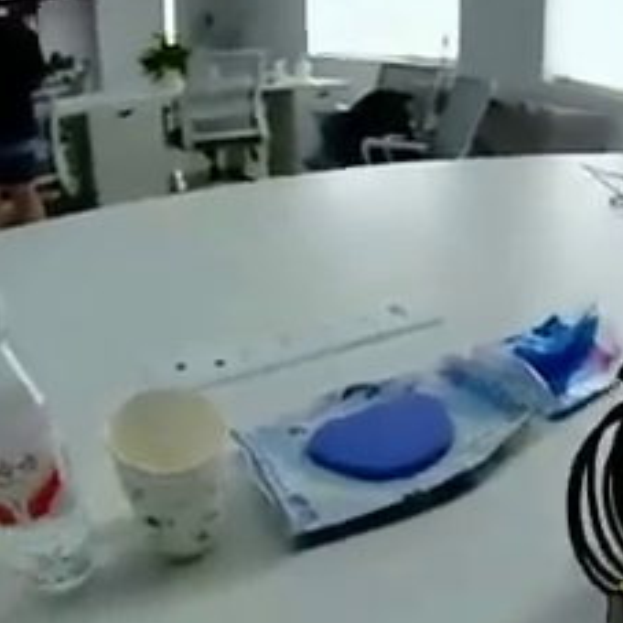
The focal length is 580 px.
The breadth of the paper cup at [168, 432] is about 53 mm.
